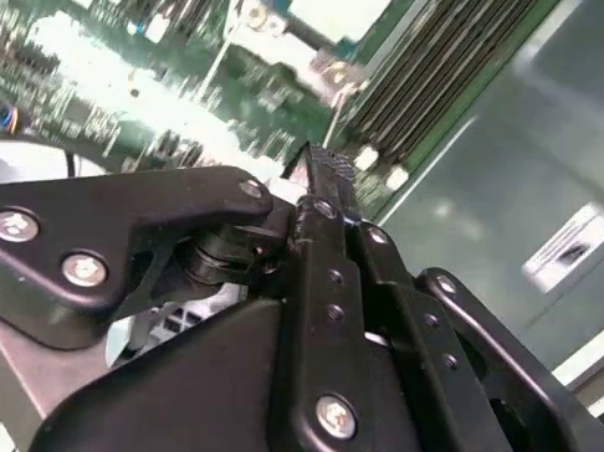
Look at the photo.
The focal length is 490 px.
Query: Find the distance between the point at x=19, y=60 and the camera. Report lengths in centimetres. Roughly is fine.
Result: Around 22 centimetres.
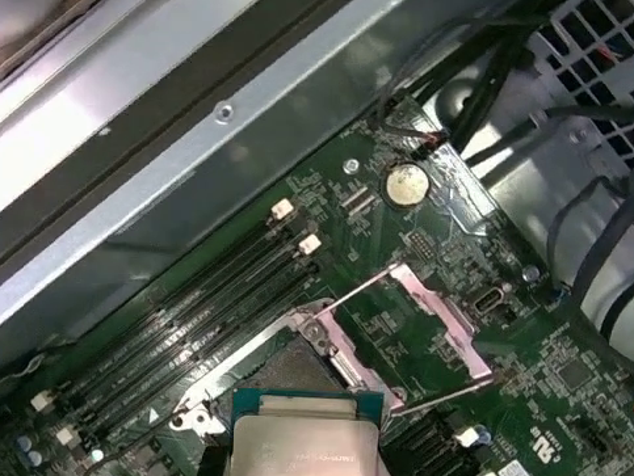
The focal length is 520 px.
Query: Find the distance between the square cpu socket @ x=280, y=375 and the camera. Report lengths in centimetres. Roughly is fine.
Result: Around 25 centimetres.
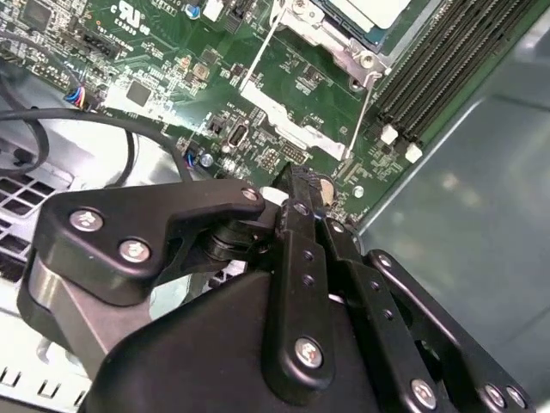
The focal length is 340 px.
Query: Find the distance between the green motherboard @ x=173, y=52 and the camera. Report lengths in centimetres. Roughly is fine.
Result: Around 18 centimetres.
